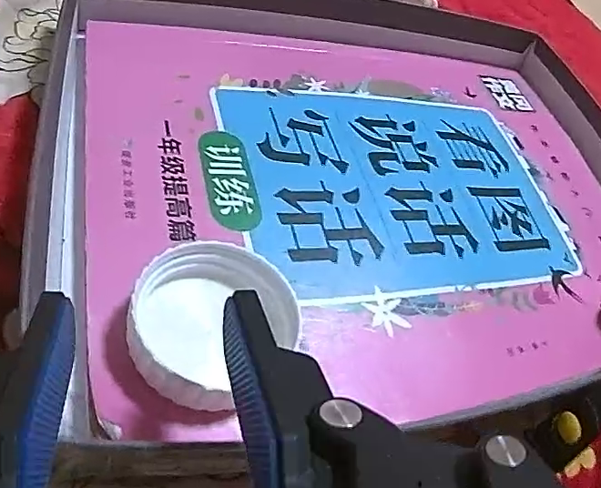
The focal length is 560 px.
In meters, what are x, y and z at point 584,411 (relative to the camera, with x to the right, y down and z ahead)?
(0.095, 0.056, 0.160)

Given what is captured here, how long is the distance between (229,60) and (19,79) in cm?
10.3

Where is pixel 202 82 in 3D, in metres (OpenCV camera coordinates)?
(-0.044, -0.074, 0.246)

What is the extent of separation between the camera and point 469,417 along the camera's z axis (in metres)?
0.15

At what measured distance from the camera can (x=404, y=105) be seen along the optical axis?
0.938 ft

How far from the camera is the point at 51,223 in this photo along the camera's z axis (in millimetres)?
159

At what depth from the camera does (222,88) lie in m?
0.25

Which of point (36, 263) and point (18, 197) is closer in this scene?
point (36, 263)

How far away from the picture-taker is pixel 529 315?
0.22 m

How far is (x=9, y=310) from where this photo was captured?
0.15m

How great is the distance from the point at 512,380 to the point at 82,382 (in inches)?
6.04

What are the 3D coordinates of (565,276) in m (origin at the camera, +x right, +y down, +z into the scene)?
(0.128, 0.019, 0.246)

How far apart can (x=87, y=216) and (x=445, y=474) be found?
0.15 m

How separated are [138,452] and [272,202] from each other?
118 mm

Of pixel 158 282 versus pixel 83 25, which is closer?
pixel 158 282

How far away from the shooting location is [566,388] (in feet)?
0.54

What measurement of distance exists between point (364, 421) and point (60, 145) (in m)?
0.15

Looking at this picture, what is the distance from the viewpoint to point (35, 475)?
0.08 metres

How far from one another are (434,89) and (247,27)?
113mm

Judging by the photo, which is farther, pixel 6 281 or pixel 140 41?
pixel 140 41

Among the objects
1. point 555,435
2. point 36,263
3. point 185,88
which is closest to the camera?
point 36,263

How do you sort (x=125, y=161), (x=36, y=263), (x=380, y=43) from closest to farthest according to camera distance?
1. (x=36, y=263)
2. (x=125, y=161)
3. (x=380, y=43)

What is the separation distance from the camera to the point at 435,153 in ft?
0.88
